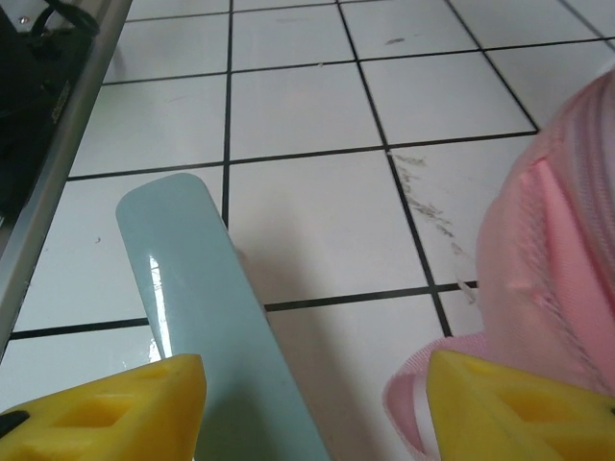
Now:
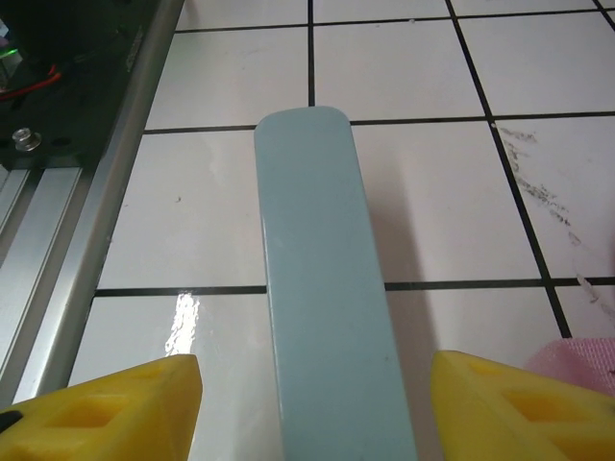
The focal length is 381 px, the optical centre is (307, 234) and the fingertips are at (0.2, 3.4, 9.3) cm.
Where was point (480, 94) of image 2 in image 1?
[379, 126]
